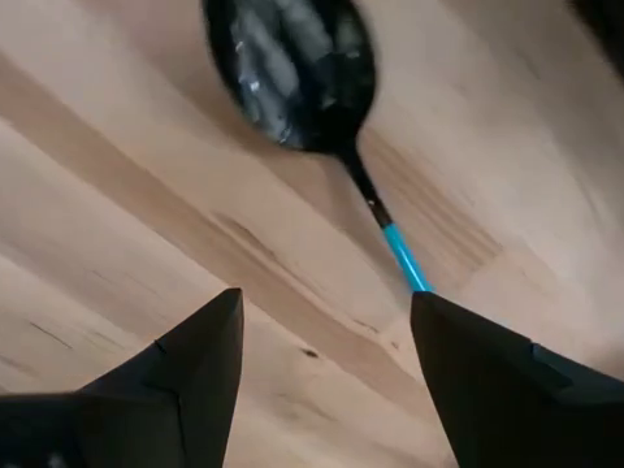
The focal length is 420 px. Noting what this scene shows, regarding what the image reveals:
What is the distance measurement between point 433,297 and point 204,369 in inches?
2.26

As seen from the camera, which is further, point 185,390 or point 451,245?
point 451,245

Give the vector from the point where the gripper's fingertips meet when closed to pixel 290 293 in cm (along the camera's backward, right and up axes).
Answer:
(-4.8, -1.5, -0.4)

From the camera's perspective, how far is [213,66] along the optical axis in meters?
0.122

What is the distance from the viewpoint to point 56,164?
0.131 metres

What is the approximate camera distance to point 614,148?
143mm

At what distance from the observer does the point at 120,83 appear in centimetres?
12.2

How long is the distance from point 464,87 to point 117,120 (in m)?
0.107

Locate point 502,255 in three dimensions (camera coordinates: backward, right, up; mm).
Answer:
(-158, 70, -8)

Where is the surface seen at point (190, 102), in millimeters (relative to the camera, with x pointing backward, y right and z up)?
(-126, -37, 40)

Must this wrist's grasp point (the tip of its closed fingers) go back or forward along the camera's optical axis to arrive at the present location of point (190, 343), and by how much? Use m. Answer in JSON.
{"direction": "back", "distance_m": 0.038}

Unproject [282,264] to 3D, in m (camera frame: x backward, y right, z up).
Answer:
(-0.152, -0.011, -0.011)

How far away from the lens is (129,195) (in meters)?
0.137

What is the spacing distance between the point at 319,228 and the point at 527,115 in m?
0.076

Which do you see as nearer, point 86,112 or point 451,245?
point 86,112

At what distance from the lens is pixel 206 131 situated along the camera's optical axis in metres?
0.130

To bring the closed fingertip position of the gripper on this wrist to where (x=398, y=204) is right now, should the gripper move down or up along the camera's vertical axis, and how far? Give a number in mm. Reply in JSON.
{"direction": "up", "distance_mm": 28}

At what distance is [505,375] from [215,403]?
50 millimetres

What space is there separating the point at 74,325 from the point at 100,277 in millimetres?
25

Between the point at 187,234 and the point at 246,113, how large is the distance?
2.02 inches

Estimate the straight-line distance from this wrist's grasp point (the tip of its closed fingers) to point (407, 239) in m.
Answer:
0.053

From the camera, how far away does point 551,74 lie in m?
0.131

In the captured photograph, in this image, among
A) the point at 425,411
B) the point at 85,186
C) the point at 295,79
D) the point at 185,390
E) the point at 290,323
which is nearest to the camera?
the point at 185,390

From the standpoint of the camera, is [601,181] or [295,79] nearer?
[295,79]

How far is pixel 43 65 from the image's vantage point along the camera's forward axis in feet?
0.389

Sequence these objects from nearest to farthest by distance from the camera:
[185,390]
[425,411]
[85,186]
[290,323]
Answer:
[185,390], [85,186], [290,323], [425,411]

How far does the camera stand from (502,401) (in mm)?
69
